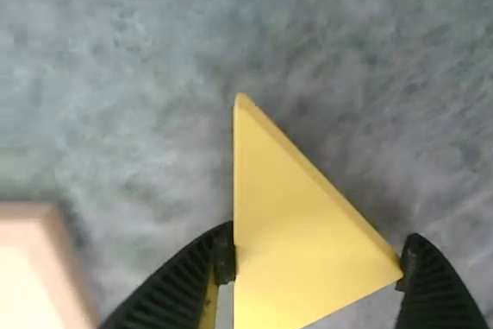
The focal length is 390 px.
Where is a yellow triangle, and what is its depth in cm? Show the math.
Position in the image: (311, 257)
Opposite edges: (234, 226), (371, 226)
Size in the image = 371 - 234 = 137 px
Physical size: about 3.9 cm
Distance = focal length * physical size / size in the image = 390 * 3.9 / 137 = 11.1 cm
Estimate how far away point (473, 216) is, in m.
0.121
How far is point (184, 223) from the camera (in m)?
0.124
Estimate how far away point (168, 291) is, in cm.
9.2
